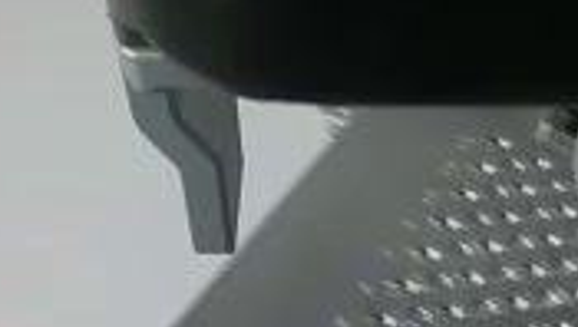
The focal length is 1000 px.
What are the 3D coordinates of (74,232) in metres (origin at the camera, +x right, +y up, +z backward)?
(-0.080, -0.026, -0.379)

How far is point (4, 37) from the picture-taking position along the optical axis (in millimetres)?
445

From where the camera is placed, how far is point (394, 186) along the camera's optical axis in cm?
42.0

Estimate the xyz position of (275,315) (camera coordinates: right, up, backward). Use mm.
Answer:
(-5, -56, -366)

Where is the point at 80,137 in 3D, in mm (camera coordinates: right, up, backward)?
(-84, 11, -413)

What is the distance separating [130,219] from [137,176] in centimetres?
2.3

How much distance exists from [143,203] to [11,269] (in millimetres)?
57

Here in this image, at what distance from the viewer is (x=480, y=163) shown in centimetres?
43.9

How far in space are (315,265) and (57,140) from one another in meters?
0.12

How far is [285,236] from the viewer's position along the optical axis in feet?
1.28

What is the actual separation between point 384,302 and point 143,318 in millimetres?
90

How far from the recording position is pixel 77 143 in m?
0.41

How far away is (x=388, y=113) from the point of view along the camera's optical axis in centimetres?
44.9

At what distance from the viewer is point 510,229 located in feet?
1.36

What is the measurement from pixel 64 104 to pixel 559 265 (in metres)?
0.22

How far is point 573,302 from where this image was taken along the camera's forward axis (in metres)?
0.40

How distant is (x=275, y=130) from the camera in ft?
1.43

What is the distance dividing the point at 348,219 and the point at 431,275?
0.131ft
